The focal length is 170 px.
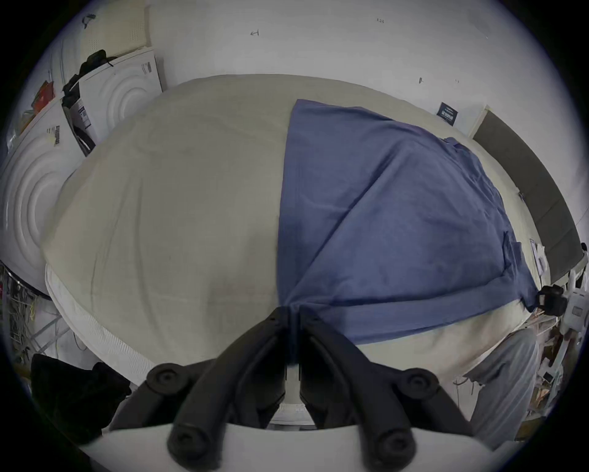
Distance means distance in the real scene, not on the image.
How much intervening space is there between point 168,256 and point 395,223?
26.3 centimetres

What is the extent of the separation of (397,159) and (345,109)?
17.7cm

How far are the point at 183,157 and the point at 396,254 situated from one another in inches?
12.87

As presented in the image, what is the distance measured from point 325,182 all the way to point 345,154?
77 mm

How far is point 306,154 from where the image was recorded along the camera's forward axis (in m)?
0.23

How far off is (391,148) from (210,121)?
1.179 ft

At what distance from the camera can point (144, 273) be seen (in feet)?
0.44

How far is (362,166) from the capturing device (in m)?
0.23

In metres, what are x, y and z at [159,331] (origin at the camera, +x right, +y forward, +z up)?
(-0.129, 0.116, -0.089)

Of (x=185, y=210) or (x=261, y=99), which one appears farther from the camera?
(x=261, y=99)

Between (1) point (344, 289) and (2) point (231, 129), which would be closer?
(1) point (344, 289)

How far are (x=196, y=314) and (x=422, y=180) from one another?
366mm

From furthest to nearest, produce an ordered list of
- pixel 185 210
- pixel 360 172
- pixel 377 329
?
pixel 360 172 > pixel 185 210 > pixel 377 329

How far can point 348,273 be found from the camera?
165 mm

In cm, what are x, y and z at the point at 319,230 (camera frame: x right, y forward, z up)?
(2.6, 18.0, 0.6)

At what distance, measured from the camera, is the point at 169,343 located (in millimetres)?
112

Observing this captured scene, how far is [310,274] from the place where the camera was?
0.520 feet

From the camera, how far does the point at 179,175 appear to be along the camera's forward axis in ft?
0.65

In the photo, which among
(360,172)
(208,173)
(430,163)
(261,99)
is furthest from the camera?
(261,99)

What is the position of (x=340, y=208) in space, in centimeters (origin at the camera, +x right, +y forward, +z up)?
(5.3, 19.5, 3.3)

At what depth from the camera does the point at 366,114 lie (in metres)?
0.31

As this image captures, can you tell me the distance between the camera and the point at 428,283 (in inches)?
6.47

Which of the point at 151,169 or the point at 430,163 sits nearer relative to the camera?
the point at 151,169
